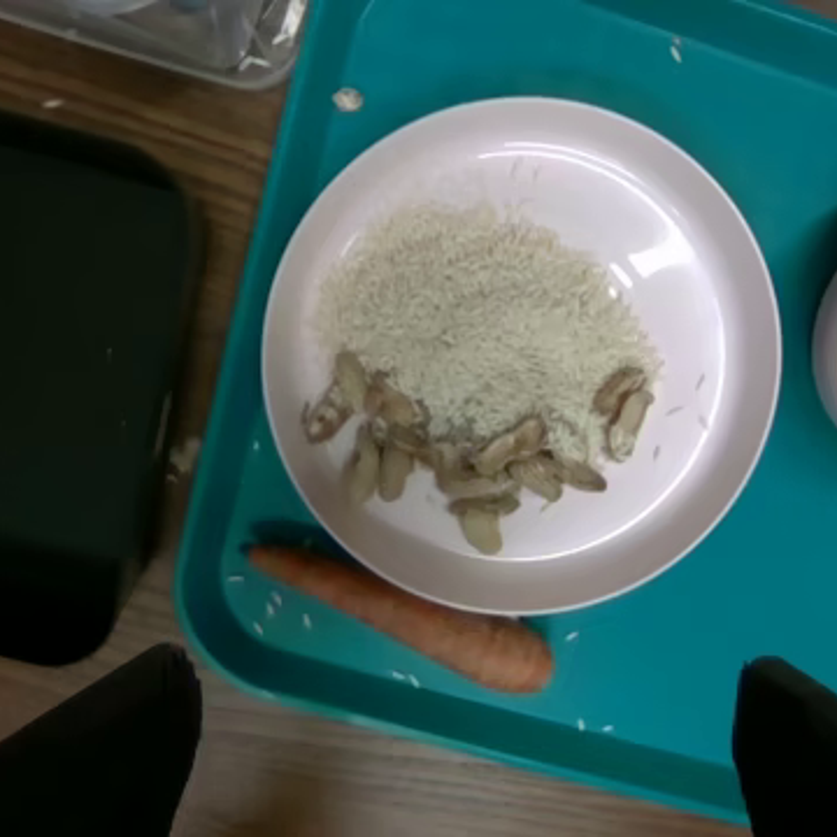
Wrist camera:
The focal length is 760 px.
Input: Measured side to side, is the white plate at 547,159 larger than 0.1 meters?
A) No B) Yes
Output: B
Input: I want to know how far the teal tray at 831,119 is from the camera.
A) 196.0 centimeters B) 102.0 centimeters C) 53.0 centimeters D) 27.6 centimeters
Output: D
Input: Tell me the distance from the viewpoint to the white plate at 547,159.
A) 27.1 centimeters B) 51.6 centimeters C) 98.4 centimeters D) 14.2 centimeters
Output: A
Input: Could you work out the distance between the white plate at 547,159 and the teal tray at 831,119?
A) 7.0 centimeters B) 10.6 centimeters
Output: B
